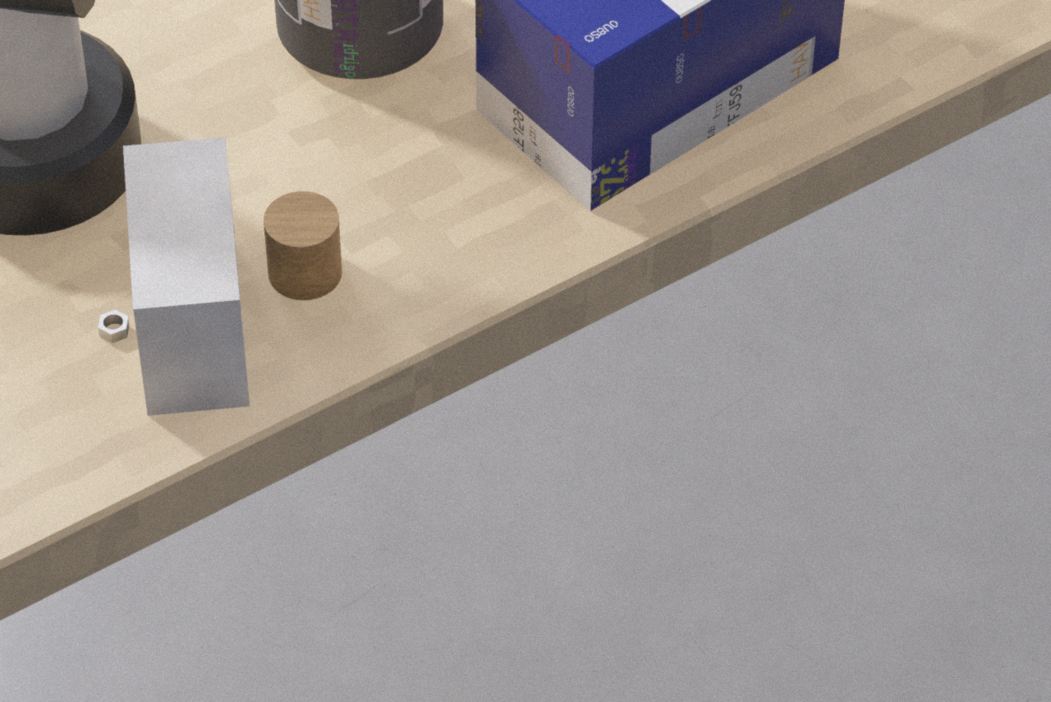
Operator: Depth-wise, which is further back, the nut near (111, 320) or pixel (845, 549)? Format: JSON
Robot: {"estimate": "pixel (845, 549)"}
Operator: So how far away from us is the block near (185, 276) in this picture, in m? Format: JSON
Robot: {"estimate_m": 1.077}
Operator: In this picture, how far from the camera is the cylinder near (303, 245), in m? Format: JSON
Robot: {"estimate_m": 1.123}
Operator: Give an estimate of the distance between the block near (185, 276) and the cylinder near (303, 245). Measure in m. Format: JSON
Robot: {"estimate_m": 0.059}
